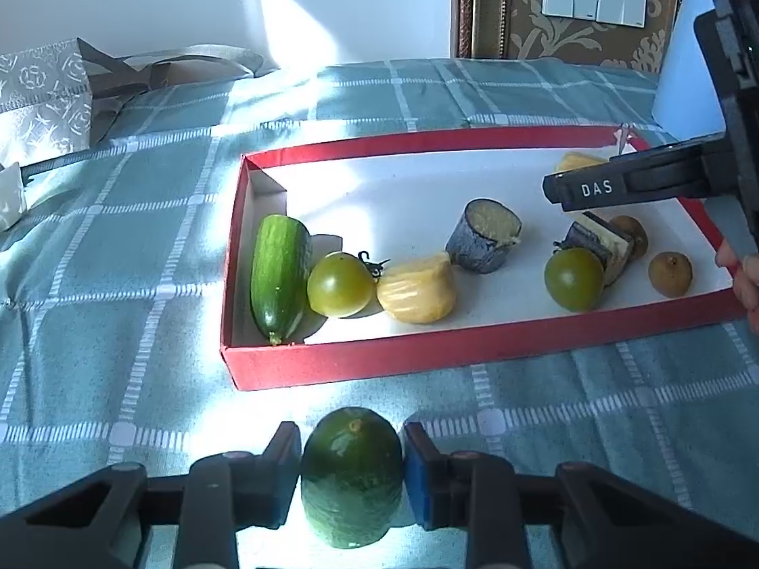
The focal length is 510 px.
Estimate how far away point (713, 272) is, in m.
0.277
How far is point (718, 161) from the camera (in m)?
0.166
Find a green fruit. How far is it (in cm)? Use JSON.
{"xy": [352, 461], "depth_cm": 13.2}
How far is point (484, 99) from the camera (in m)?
0.480
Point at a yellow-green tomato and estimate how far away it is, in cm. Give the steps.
Location: (340, 281)
Edge pixels: (308, 284), (375, 284)
Apparent span = 375 - 308 = 67 px
Actual span ~ 3.5 cm
Distance from the camera = focal length * actual span / apparent span = 510 * 3.5 / 67 = 26.6 cm
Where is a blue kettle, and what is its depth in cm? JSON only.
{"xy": [686, 101], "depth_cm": 40.6}
